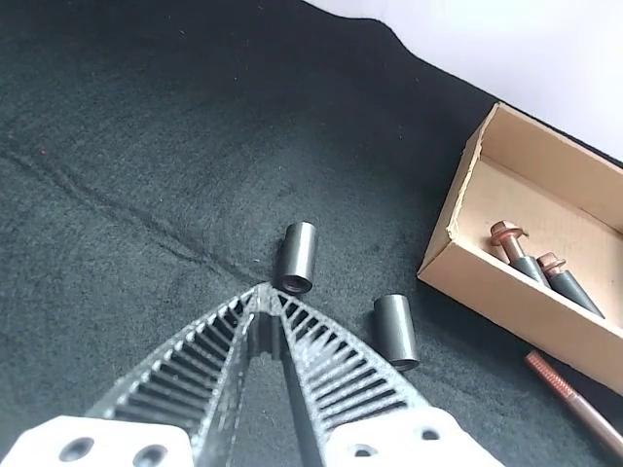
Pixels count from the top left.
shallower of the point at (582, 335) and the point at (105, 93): the point at (582, 335)
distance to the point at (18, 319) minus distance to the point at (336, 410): 8.8 centimetres
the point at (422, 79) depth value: 36.6 centimetres
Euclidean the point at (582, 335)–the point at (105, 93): 28.3 centimetres
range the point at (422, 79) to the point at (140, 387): 34.6 centimetres
